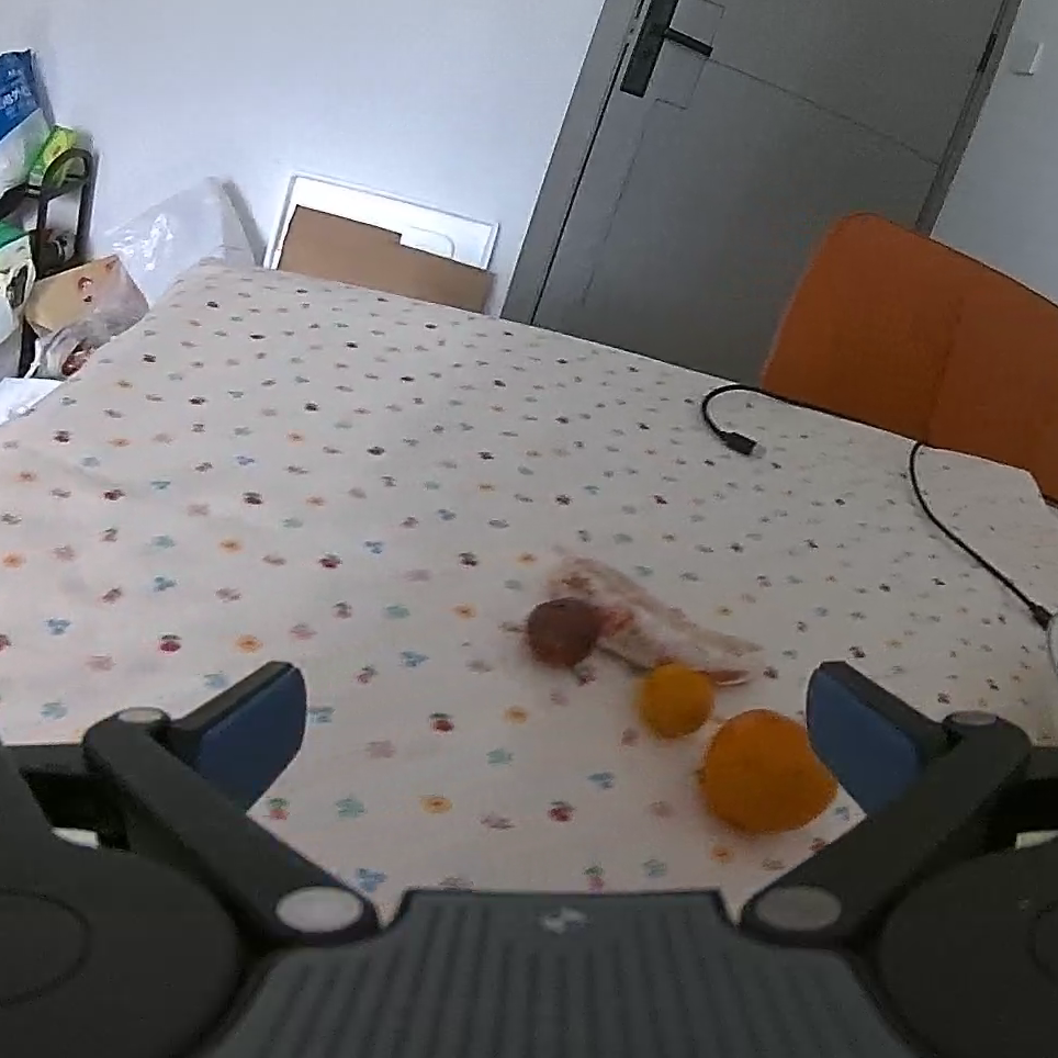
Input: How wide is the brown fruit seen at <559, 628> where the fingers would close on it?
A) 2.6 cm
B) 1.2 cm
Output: A
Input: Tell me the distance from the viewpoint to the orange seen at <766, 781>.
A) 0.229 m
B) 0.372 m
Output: A
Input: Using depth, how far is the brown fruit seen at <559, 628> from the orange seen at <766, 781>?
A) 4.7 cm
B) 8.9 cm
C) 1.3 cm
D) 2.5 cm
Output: B
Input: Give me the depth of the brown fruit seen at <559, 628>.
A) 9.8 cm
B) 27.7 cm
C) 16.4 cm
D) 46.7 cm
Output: B
